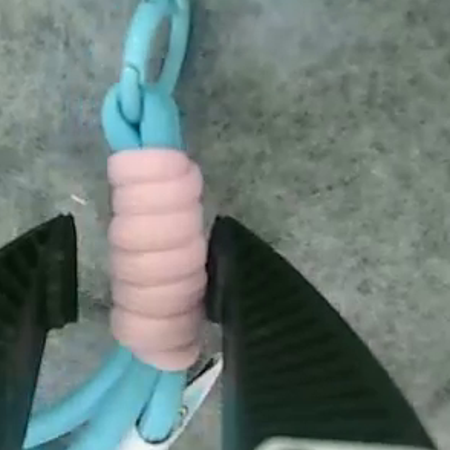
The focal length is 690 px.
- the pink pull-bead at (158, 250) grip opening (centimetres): 1.6
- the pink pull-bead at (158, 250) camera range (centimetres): 11.6
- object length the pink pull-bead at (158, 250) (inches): 1.5
